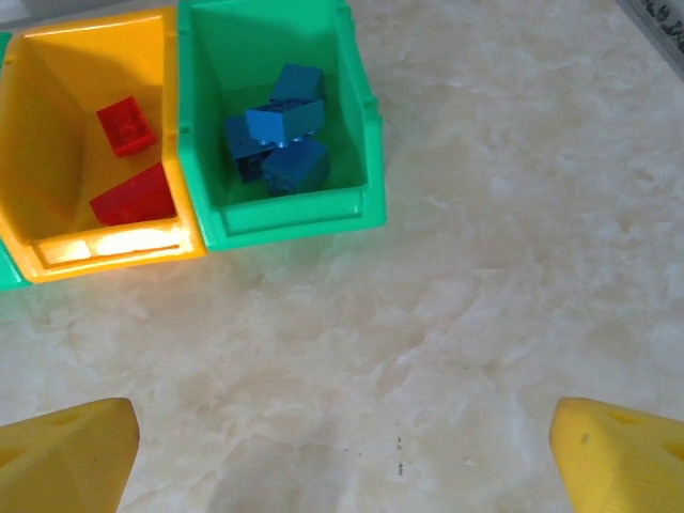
Q1. Starting at the bigger blue brick seen at (283, 122) in the picture, which direction, right or left, leads horizontally to the red lego seen at (126, 128)?
[1] right
[2] left
A1. 2

Q2. If the red lego seen at (126, 128) were slid straight toward the blue lego seen at (300, 82), would it move left or right across the image?
[1] left
[2] right
A2. 2

